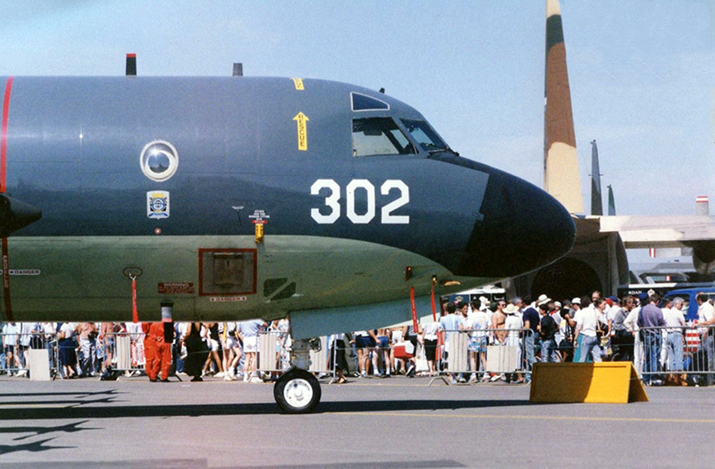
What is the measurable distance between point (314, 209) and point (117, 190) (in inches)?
100

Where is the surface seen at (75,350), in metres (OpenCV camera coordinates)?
(-7.70, 3.16, 28.77)

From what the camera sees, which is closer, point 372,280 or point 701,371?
point 372,280

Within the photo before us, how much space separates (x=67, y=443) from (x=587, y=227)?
105 ft

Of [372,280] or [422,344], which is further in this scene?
[422,344]

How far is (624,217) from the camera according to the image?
4275cm

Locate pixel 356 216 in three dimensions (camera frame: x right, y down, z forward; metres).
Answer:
(-0.02, -0.23, 13.98)

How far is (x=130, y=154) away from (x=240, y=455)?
198 inches

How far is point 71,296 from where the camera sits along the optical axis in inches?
544

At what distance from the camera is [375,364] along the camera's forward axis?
27.3 meters

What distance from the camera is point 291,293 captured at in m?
14.3

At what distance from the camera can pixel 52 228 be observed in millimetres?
13414

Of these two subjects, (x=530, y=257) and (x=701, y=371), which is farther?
(x=701, y=371)

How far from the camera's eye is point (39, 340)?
2900 centimetres

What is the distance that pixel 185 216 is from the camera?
44.8 ft

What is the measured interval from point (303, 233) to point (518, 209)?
2.92 metres

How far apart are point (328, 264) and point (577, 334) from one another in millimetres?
11656

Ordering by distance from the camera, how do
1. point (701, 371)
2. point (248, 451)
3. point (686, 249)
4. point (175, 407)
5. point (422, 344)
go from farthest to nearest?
point (686, 249)
point (422, 344)
point (701, 371)
point (175, 407)
point (248, 451)

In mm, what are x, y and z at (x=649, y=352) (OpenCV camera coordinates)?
(6584, 2660, 23750)

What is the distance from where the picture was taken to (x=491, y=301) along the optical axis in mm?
55688

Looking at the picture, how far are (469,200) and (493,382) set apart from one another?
36.1ft

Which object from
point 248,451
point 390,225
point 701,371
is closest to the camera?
point 248,451

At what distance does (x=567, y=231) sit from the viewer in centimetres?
1454
